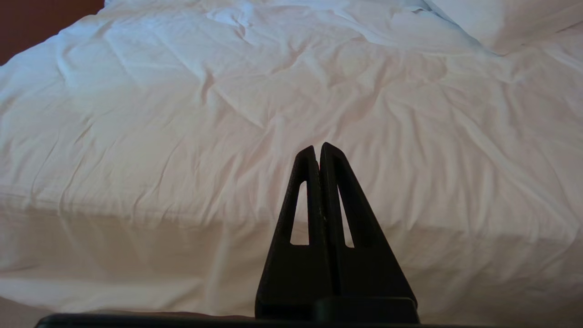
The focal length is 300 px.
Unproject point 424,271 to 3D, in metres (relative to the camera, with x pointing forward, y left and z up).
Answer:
(0.377, -0.169, -0.132)

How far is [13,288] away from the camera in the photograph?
20.95 inches

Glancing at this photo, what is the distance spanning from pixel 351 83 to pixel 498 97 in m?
0.24

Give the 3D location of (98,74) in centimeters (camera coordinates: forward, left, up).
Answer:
(57.9, 38.4, 18.7)

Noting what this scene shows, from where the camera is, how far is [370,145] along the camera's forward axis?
0.40 meters

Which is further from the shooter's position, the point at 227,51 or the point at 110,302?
the point at 227,51

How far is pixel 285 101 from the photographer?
1.600 ft

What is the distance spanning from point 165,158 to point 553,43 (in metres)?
0.79

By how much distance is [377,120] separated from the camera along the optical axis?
0.44 m

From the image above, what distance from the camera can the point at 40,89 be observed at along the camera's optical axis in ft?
1.78

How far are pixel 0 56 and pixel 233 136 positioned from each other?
5.308ft

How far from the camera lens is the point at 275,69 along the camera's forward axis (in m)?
0.58

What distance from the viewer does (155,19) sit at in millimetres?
799

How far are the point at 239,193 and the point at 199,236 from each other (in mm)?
83

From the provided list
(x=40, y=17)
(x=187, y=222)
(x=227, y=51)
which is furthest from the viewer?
(x=40, y=17)

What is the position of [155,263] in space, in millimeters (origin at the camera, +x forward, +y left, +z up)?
(454, 212, -147)

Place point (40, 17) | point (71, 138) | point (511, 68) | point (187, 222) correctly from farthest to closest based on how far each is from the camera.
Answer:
point (40, 17), point (511, 68), point (71, 138), point (187, 222)

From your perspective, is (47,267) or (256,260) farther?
(47,267)

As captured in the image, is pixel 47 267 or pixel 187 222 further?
pixel 47 267

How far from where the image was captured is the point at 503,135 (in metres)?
0.41

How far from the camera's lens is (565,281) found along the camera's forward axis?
13.74 inches

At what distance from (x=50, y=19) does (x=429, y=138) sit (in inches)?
79.73

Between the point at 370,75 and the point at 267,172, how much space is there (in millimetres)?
299
